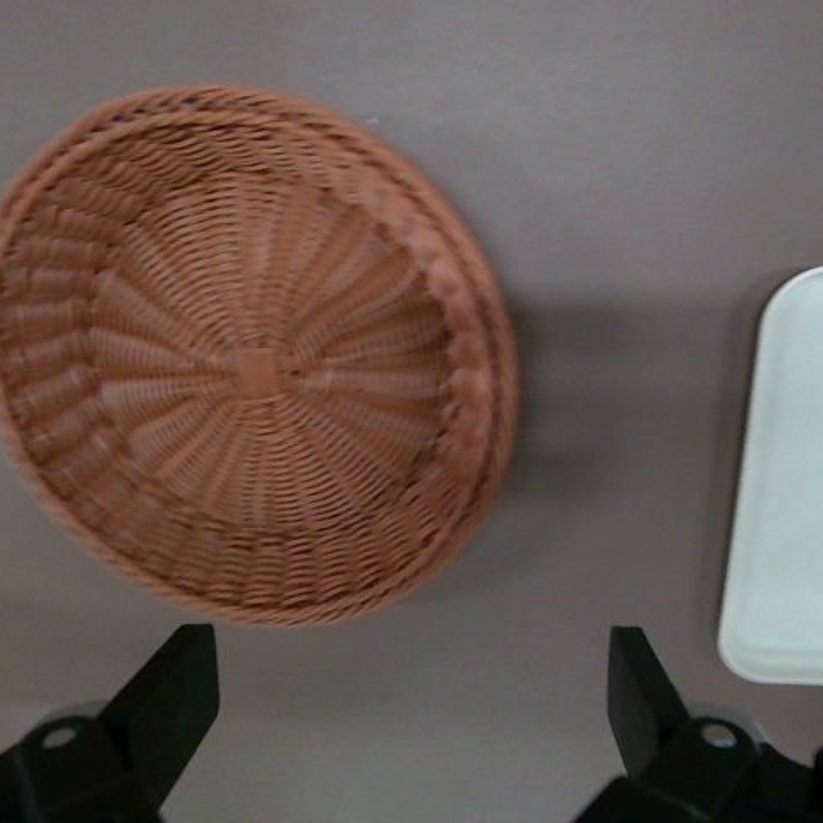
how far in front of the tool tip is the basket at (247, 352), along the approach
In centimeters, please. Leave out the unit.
23.6
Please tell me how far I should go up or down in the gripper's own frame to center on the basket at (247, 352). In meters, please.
up 0.054
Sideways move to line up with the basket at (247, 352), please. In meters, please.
left 0.115
